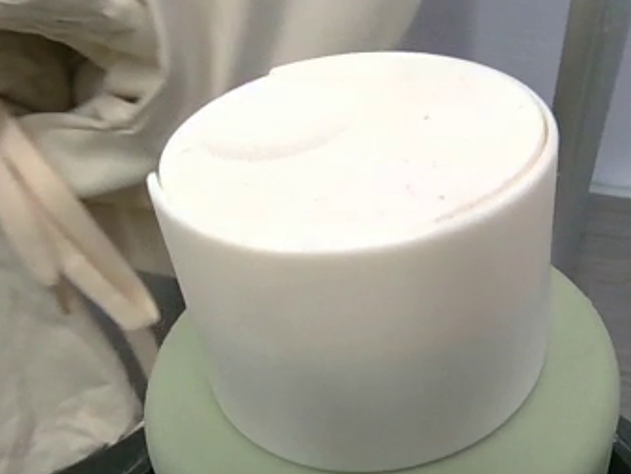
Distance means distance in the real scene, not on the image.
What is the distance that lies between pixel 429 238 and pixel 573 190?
0.906ft

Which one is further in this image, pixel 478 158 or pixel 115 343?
pixel 115 343

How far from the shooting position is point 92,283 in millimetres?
287

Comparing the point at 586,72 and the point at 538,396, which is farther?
the point at 586,72

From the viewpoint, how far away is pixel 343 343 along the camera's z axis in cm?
7.6

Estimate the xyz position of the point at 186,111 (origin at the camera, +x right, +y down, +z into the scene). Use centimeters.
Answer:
(-4.4, -4.3, 27.0)

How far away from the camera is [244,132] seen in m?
0.092

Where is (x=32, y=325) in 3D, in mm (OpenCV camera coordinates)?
(-115, 37, 315)

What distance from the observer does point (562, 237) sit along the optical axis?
0.347 metres

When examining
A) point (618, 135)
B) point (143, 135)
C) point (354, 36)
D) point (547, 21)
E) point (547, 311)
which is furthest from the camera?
point (618, 135)

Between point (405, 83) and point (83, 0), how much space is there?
0.553 ft

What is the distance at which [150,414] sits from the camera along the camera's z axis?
0.103 metres

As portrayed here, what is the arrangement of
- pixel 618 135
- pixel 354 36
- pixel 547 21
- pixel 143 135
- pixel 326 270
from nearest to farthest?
pixel 326 270
pixel 143 135
pixel 354 36
pixel 547 21
pixel 618 135

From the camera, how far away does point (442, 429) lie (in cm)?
8.4

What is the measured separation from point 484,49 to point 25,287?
342 millimetres

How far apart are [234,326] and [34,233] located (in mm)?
209

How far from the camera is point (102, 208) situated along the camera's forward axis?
314 mm

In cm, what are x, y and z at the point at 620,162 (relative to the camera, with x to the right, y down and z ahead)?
(22.6, -5.6, 53.2)

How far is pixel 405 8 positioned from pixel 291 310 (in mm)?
286

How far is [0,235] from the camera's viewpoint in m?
0.273

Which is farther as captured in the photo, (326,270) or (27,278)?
(27,278)

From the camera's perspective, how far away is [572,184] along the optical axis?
32.1 cm

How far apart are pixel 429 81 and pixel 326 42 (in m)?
0.222
